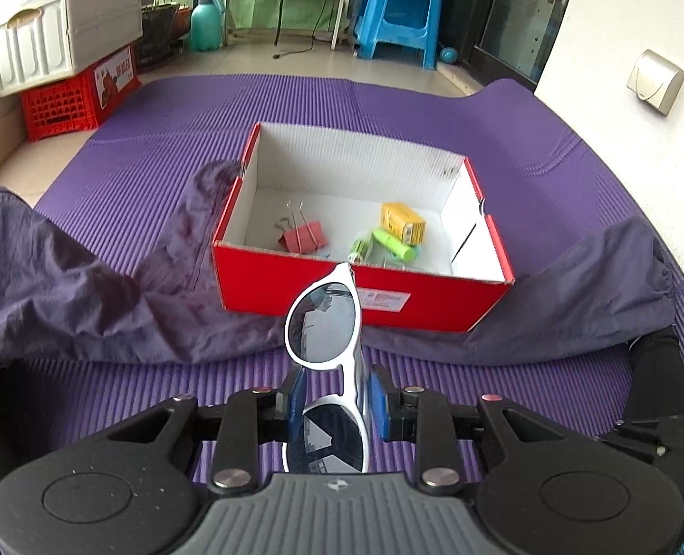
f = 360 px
Order the dark cloth near (x=70, y=300) and the purple ribbed mat near (x=388, y=110) by distance to the camera: which is closest?

the dark cloth

distance camera the small yellow carton near (x=402, y=221)
A rough figure will do. Spell it out.

four hundred seventeen millimetres

Which is nearer to us in this shot, the point at (x=553, y=416) or the point at (x=595, y=120)?

the point at (x=553, y=416)

